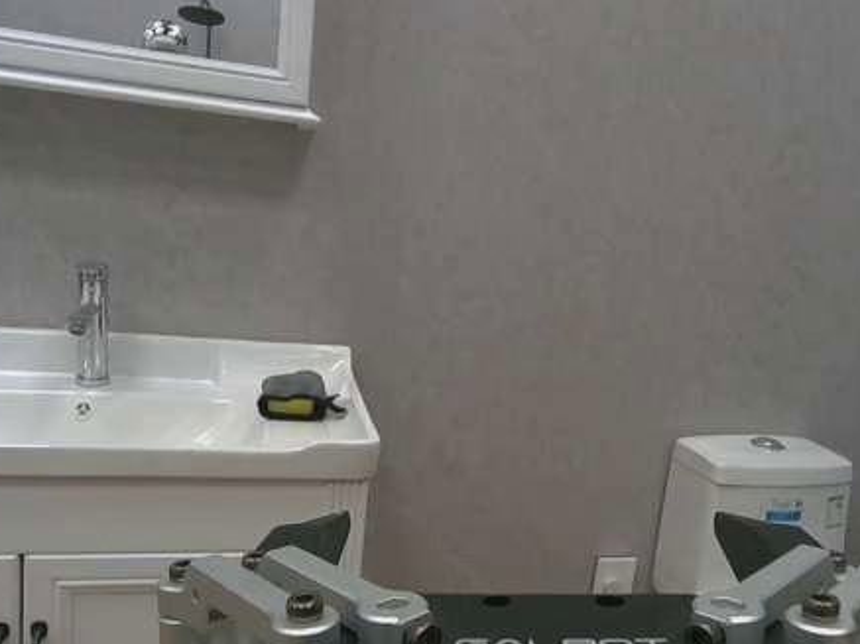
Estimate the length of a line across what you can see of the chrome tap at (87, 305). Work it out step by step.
True size ≈ 19.6 cm
Edge pixels: (86, 262), (89, 386)
Size in the image = √((89 - 86)² + (386 - 262)²) = 124 px
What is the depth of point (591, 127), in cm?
142.2
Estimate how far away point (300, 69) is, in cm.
115.8
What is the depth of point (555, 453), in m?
1.54
